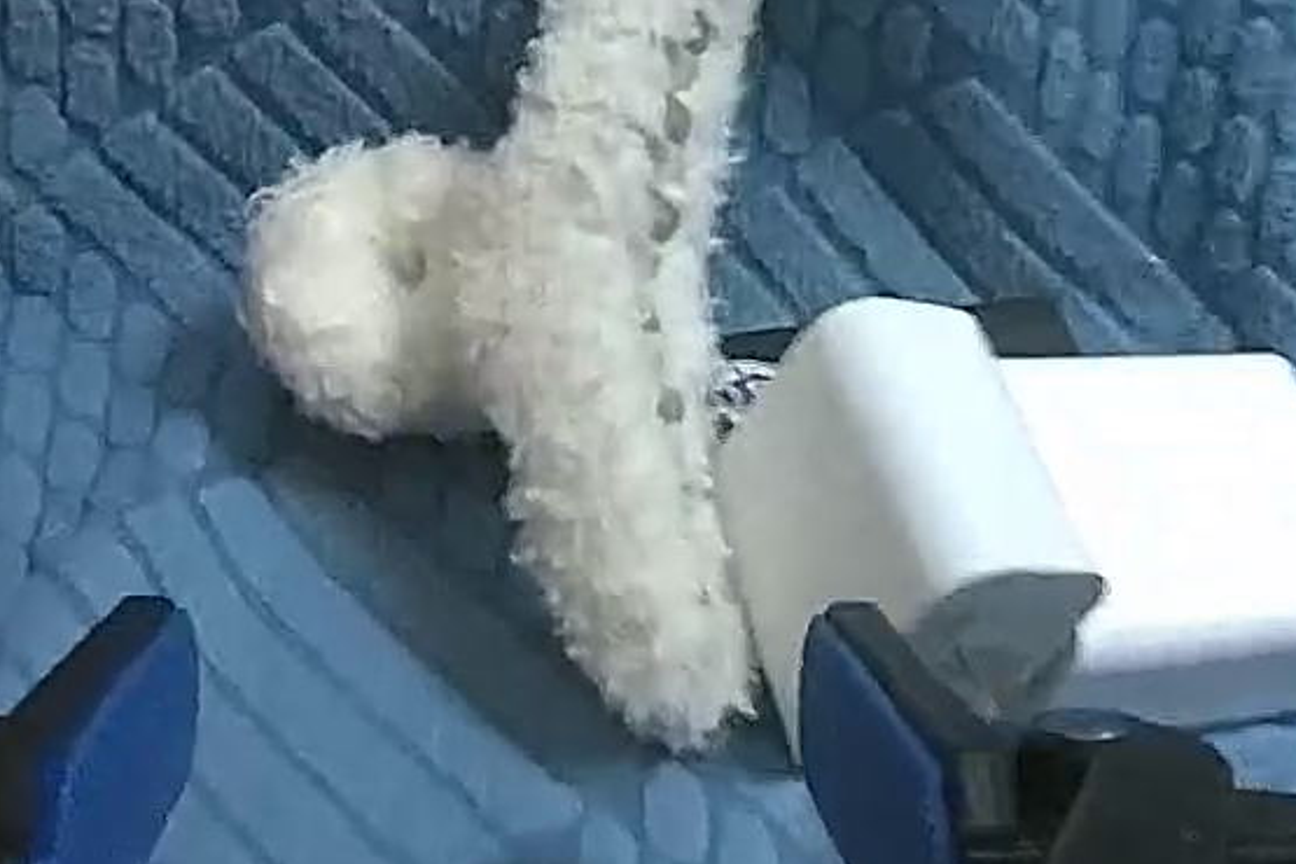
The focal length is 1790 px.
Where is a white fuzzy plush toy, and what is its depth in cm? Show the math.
Location: (524, 288)
Edge pixels: (246, 284), (708, 292)
Size in pixels = √((708 − 246)² + (292 − 284)²) = 462 px
Physical size ≈ 5.7 cm
Distance = focal length × physical size ÷ size in pixels = 1790 × 5.7 ÷ 462 = 22.1 cm
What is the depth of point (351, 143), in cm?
24.1
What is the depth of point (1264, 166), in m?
0.255
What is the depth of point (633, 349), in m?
0.206
